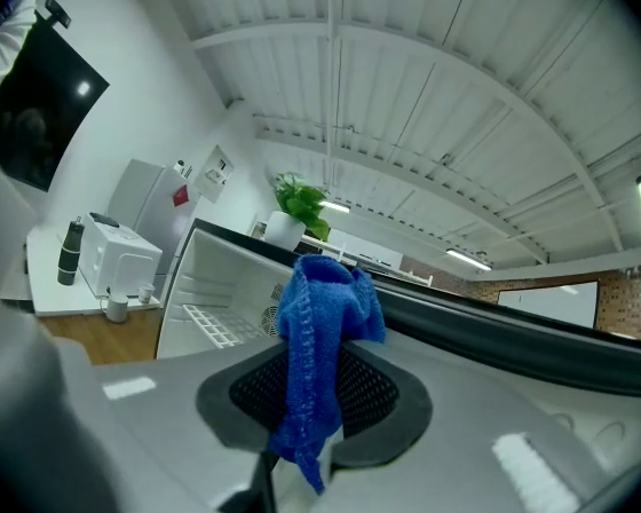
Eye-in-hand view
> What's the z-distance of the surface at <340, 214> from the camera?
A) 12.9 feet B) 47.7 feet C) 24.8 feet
A
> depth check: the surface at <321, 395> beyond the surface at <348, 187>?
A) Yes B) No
B
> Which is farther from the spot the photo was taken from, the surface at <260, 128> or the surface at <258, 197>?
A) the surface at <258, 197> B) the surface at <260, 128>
A
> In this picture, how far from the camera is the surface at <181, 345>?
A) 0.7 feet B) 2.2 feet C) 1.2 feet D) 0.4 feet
C
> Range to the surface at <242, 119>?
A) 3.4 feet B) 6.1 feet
B
